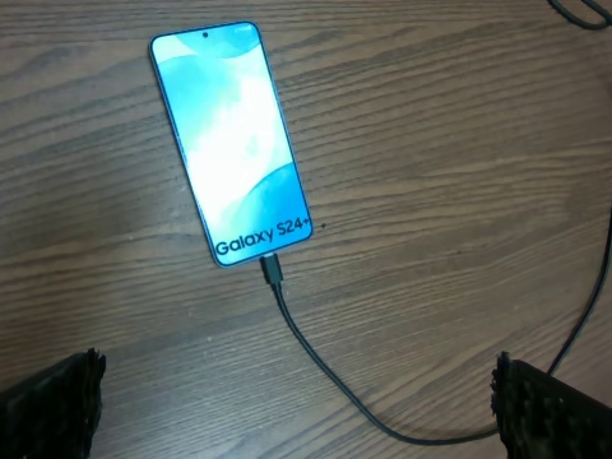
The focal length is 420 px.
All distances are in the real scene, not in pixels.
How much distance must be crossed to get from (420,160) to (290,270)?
0.472 feet

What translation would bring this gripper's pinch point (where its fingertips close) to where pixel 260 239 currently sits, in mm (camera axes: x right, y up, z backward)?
(-30, 27, -198)

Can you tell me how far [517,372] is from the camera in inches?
3.41

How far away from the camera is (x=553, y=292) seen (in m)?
0.412

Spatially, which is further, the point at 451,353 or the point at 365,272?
the point at 451,353

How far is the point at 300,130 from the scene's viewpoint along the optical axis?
308 millimetres

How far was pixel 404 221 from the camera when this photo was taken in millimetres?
345

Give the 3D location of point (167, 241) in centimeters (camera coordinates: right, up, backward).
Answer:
(-9.4, -0.8, -27.9)

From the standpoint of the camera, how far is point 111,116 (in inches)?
10.32

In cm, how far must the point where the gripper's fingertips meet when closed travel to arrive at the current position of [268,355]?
22.3

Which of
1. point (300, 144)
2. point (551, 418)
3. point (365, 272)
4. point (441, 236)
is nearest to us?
point (551, 418)

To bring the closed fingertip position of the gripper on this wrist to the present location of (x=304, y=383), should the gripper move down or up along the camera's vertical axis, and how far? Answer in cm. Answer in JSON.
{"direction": "down", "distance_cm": 8.5}

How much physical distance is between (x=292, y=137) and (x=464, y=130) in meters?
0.160

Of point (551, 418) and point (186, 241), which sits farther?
point (186, 241)

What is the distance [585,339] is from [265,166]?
15.12 inches

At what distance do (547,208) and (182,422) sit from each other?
375mm

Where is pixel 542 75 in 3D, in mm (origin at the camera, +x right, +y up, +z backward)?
(224, 145, -392)

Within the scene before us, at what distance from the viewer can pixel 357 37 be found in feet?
1.053

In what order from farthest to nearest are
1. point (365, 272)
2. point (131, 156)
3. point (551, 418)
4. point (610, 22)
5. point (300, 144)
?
point (610, 22)
point (365, 272)
point (300, 144)
point (131, 156)
point (551, 418)

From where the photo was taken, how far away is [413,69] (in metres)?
0.340

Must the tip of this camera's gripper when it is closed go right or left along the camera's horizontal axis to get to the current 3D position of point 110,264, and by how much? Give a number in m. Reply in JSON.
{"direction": "left", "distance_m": 0.125}

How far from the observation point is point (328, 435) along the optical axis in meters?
0.330

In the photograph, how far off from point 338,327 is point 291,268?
63 millimetres

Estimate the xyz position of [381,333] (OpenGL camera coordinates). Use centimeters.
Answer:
(6.2, -8.6, -34.3)

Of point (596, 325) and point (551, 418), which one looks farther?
point (596, 325)

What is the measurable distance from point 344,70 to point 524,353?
315mm

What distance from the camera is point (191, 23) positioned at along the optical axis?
10.88 inches
